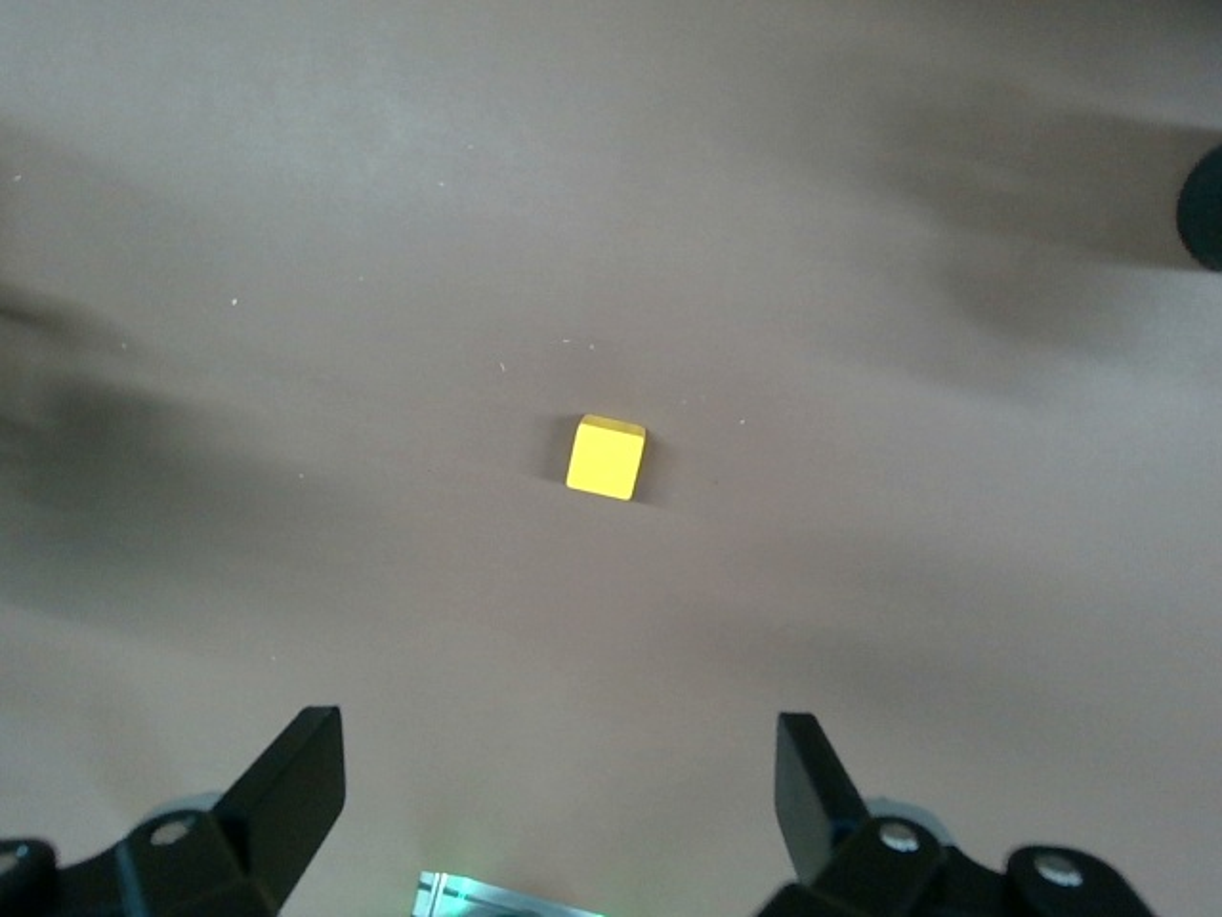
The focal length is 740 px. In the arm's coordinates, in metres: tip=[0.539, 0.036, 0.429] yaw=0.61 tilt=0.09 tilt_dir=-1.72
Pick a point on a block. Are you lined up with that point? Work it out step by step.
Block: at (608, 447)
Where the gripper would land: (628, 447)
Error right in the picture ≈ -0.015 m
Error up in the picture ≈ -0.001 m
Picture right, in the arm's axes = (cos(yaw), sin(yaw)) = (cos(0.61), sin(0.61)) = (0.820, 0.573)
Picture up, in the arm's axes = (-sin(yaw), cos(yaw)) = (-0.573, 0.820)
Move = error right · picture right + error up · picture up = -0.015 · (0.820, 0.573) + (-0.001) · (-0.573, 0.820) = (-0.012, -0.009) m
Goal = tip + move = (0.539, 0.036) + (-0.012, -0.009) = (0.527, 0.027) m
Length of the move = √((-0.012)² + (-0.009)²) = 0.015 m
Lined up (within 0.02 m)? 0.015 < 0.02, so yes
